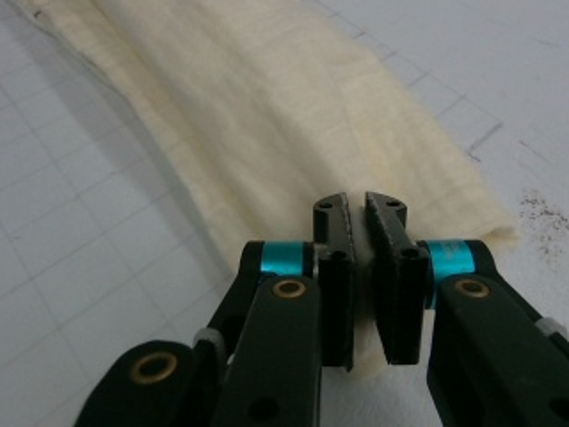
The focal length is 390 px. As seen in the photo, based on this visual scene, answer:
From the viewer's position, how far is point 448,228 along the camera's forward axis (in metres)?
0.107

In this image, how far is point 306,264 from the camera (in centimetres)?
8.1

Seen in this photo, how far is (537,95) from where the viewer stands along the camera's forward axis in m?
0.158

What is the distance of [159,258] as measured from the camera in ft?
0.410

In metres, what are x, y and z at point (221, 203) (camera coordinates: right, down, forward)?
(-0.020, -0.003, 0.124)

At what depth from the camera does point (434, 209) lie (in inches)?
4.34

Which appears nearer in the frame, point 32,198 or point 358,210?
point 358,210

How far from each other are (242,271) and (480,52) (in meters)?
0.161

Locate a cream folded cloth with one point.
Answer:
(296, 114)

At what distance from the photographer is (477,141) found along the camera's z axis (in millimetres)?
145

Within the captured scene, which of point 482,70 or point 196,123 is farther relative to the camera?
point 482,70

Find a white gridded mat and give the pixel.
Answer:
(38, 232)

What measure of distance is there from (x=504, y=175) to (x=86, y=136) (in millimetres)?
158

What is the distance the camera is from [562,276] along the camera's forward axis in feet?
0.379

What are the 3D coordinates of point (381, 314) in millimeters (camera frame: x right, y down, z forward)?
(21, 22, 82)

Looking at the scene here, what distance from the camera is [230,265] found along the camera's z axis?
0.120 metres

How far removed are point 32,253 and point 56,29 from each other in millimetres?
112

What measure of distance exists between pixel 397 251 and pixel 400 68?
123 mm

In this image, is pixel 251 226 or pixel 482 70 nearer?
pixel 251 226
